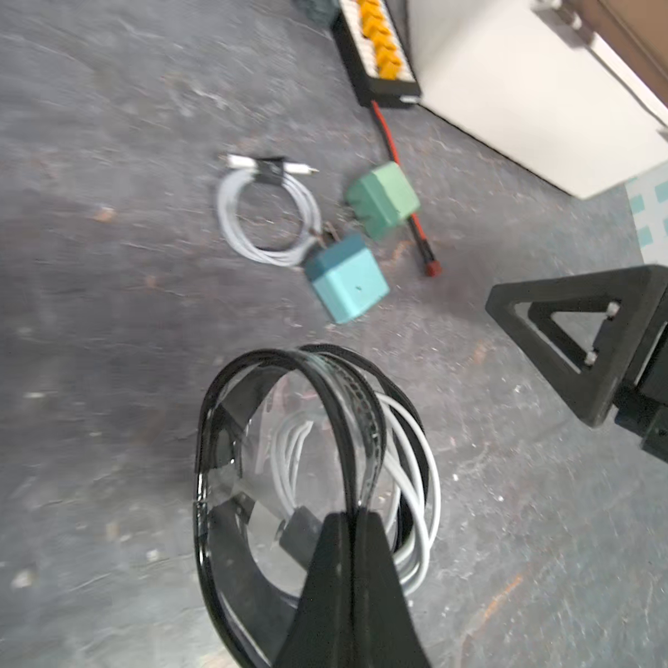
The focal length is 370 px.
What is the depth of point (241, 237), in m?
0.229
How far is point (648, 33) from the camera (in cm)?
30.7
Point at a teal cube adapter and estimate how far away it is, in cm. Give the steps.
Position in the image: (344, 274)
Opposite edges: (317, 295), (376, 262)
Span in the image = √((376 - 317)² + (295 - 262)²) = 68 px
Physical span ≈ 4.6 cm
Depth = focal length · physical span / span in the image = 370 · 4.6 / 68 = 25.0 cm
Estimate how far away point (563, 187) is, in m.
0.486
